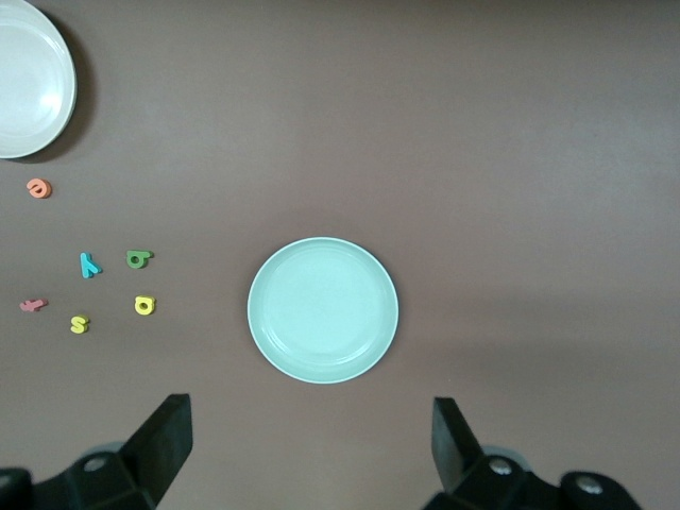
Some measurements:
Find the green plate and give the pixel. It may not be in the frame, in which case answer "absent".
(324,309)
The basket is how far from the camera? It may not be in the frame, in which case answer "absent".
absent
